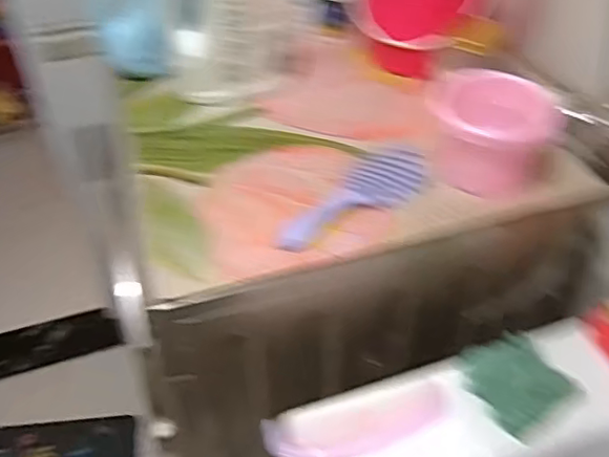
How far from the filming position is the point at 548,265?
0.862 meters

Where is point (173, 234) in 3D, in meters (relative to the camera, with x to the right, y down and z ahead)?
(-0.159, 0.005, 0.739)

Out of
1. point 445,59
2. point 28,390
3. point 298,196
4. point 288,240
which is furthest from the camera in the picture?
point 28,390

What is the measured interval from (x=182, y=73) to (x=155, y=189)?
0.226m

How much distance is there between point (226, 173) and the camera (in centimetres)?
81.0

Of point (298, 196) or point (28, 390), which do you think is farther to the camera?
point (28, 390)

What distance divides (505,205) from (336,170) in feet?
0.679

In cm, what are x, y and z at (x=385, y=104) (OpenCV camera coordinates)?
(11.7, -18.2, 87.8)

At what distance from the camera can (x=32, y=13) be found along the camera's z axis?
1062 millimetres

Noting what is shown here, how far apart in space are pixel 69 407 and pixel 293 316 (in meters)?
1.167

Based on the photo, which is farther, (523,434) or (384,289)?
(384,289)

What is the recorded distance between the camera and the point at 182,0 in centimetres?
82.6

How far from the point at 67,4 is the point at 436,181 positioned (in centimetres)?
79.2

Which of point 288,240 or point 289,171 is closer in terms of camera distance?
point 288,240

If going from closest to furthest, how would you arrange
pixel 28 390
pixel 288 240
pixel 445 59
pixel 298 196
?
pixel 288 240, pixel 298 196, pixel 445 59, pixel 28 390

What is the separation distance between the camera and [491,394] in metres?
0.769

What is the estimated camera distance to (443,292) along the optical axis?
844 millimetres

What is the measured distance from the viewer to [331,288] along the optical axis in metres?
0.755

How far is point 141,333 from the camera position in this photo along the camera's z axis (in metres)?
0.886

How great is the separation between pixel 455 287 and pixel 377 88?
295 mm

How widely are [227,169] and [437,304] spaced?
331mm

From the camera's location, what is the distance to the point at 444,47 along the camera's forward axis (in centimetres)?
86.9

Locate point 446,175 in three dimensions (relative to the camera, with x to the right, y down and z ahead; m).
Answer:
(0.175, -0.069, 0.778)
